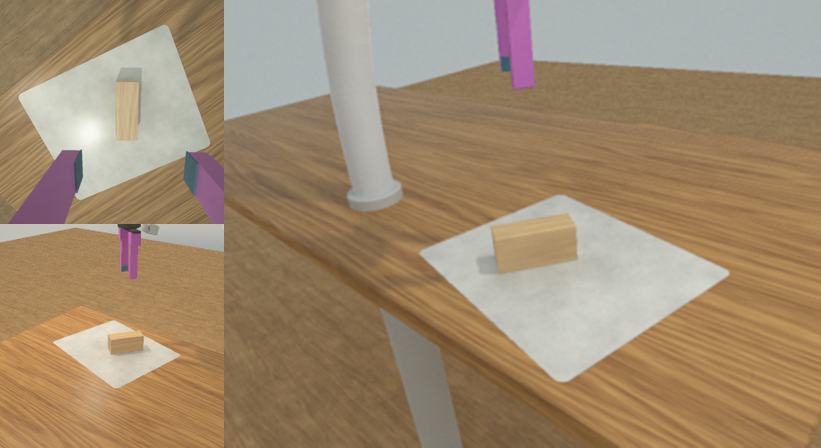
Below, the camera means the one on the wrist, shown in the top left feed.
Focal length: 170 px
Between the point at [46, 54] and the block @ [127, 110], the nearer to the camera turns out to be the block @ [127, 110].
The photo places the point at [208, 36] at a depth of 0.307 m.
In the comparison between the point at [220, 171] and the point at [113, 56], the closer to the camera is the point at [220, 171].
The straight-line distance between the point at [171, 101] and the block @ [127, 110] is 0.102 m.
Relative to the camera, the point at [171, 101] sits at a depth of 0.332 m.
